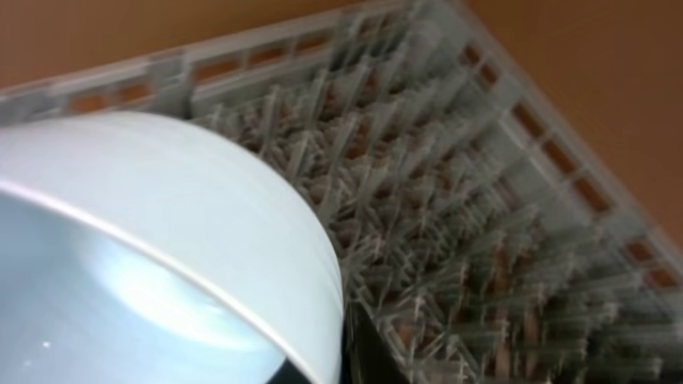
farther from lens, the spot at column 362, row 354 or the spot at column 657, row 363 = The spot at column 657, row 363
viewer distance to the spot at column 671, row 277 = 13.1 in
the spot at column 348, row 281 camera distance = 12.9 in
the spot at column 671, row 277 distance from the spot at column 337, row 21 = 16.4 in
